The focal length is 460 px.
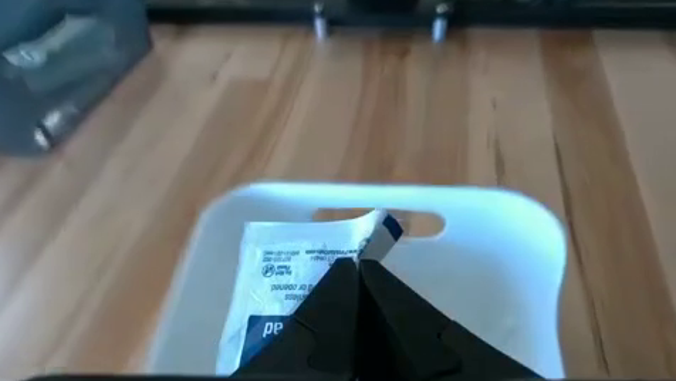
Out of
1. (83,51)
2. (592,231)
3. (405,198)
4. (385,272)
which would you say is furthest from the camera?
(83,51)

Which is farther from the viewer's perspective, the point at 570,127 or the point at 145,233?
the point at 570,127

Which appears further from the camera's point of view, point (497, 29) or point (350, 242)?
point (497, 29)

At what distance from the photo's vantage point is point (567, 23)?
0.401 meters

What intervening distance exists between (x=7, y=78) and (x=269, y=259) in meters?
0.304

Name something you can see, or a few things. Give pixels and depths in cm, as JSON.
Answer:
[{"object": "square white packet", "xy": [290, 280], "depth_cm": 11.2}]

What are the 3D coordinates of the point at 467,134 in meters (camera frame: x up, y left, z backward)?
(0.038, -0.089, -0.323)

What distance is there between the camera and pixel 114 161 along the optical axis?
339 millimetres

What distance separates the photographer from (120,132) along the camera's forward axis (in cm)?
36.2

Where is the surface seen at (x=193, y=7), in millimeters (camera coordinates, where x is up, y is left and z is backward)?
(184, 146, -465)

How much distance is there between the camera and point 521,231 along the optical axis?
0.622 feet

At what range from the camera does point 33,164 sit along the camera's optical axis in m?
0.345

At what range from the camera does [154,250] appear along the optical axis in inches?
10.96

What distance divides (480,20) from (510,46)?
4.0 centimetres

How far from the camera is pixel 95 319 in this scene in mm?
249

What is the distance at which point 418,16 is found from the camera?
1.319 ft

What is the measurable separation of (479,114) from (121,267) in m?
0.261

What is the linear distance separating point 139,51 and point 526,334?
39.5cm
